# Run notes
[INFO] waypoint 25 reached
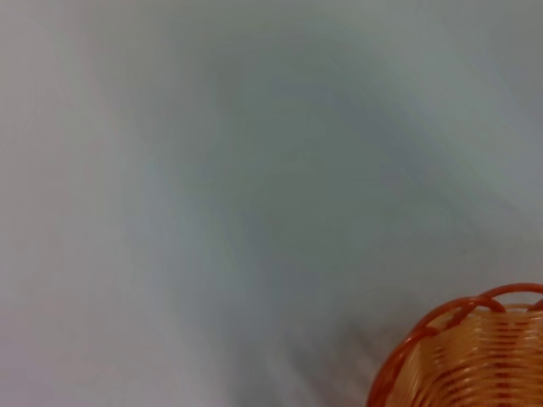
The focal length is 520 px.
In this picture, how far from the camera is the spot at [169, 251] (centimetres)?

21.0

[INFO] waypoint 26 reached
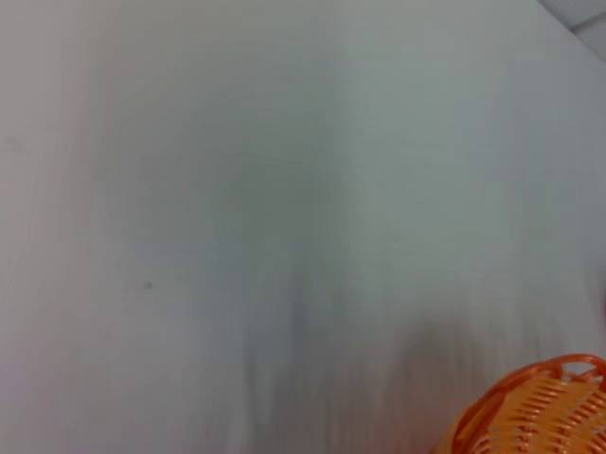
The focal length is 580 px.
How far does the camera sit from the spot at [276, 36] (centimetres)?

22.6

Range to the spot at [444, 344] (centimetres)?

25.2

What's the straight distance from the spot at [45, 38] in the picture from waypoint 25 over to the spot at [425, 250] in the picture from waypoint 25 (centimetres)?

19.5

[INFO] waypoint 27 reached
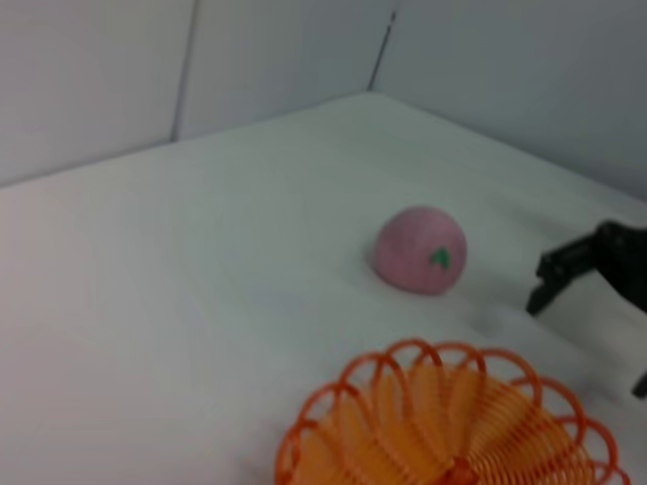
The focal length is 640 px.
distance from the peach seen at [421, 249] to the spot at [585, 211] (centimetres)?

32.5

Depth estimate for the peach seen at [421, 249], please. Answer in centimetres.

42.1

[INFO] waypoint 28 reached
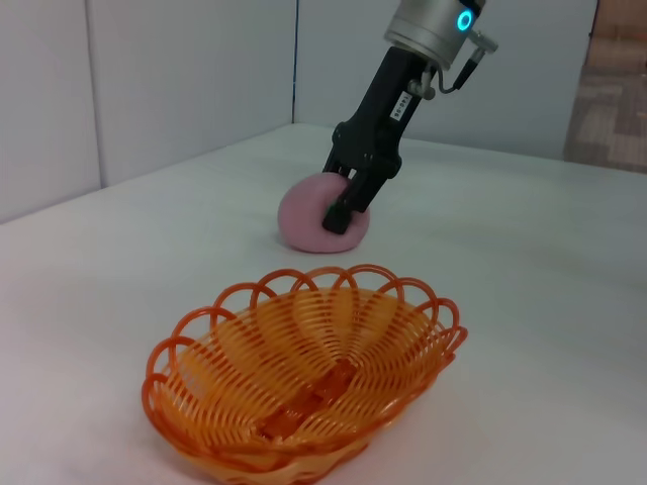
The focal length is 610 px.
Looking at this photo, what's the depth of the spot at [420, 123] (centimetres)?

83.4

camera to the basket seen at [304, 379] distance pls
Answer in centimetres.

31.8

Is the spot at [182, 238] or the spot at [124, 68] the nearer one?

spot at [182, 238]

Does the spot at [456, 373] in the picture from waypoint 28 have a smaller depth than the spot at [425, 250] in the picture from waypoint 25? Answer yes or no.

no

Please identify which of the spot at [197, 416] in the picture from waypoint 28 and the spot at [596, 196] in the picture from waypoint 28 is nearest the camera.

spot at [197, 416] in the picture from waypoint 28

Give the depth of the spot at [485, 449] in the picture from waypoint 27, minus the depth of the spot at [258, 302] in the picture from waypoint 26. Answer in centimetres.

12.3

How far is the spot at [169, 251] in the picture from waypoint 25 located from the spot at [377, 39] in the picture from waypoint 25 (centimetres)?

15.5

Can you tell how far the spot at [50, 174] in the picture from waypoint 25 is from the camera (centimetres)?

21.3

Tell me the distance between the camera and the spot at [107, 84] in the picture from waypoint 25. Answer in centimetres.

23.1

